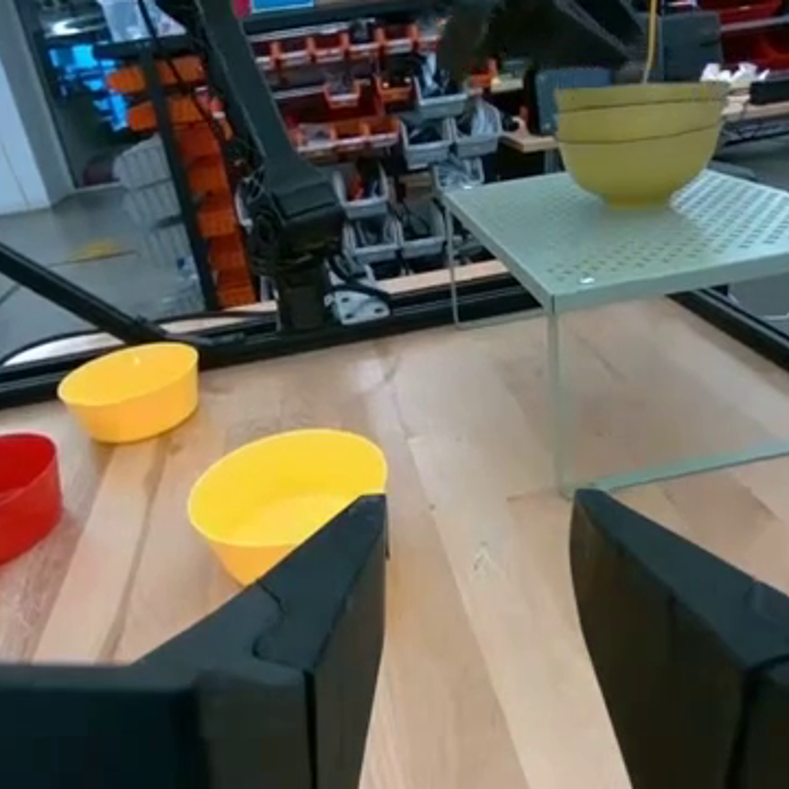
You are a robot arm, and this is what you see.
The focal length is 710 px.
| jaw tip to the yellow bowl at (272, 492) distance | 37.7 centimeters |
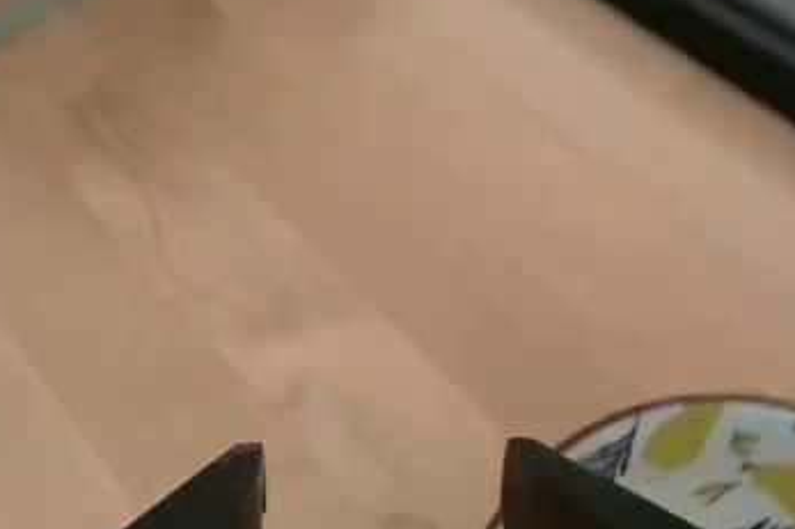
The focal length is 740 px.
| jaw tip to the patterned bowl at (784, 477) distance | 11.4 centimeters |
